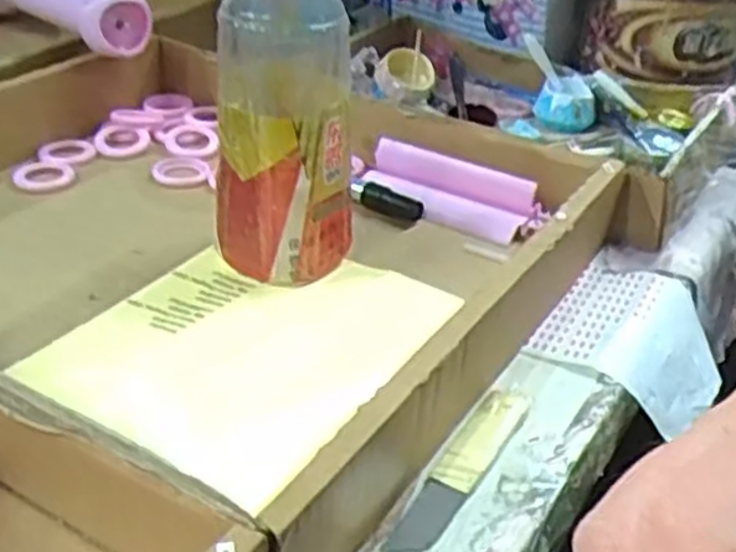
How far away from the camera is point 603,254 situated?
0.526 meters

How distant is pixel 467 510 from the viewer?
0.355m

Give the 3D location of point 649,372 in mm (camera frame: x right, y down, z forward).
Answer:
(144, 49, 444)

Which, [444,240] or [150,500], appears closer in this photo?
[150,500]

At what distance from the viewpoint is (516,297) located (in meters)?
0.411

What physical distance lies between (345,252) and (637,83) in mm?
330

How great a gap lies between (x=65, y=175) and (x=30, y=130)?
0.147ft

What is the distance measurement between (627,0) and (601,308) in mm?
302

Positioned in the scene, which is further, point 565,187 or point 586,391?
point 565,187

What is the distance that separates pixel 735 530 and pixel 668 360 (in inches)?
13.66

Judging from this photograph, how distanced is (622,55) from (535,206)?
0.222 meters

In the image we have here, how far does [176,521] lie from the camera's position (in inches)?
11.19

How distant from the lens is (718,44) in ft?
2.186

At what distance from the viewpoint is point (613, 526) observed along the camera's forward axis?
14.3 centimetres

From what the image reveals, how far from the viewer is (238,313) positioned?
443 mm

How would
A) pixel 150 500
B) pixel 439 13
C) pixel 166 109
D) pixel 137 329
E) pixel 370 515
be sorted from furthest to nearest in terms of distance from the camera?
1. pixel 439 13
2. pixel 166 109
3. pixel 137 329
4. pixel 370 515
5. pixel 150 500

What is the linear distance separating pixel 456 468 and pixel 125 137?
1.188 feet

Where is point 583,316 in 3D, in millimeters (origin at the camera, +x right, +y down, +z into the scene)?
(118, 22, 474)

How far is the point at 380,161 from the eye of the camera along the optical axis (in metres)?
0.580

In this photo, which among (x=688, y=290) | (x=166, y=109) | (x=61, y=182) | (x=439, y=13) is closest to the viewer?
(x=688, y=290)

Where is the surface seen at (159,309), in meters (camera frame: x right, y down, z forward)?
(-0.104, 0.017, 0.436)

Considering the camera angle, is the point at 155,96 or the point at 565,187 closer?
the point at 565,187

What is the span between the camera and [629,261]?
20.58 inches
